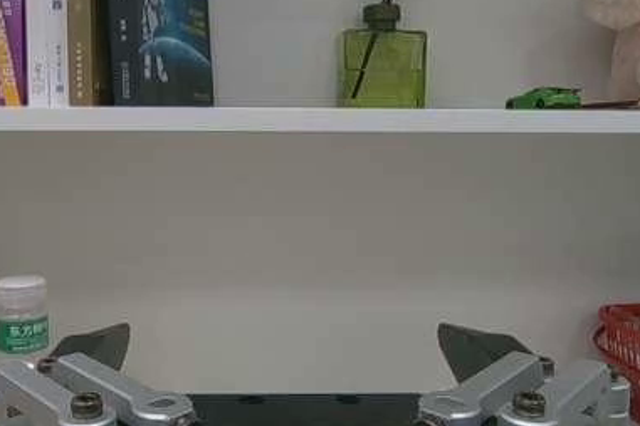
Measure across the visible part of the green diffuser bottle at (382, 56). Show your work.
Real size ~ 9.5 cm
Endpoints: (340, 56), (427, 56)
Size in the image = 427 - 340 = 87 px
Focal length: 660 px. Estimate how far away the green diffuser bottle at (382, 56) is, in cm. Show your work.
Distance from the camera = focal length * real size / size in the image = 660 * 9.5 / 87 = 72.1 cm
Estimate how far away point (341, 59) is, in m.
0.718
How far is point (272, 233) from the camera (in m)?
0.763
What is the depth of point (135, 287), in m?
0.756
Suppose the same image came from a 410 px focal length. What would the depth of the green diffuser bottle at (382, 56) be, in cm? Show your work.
Distance from the camera = focal length * real size / size in the image = 410 * 9.5 / 87 = 44.8 cm
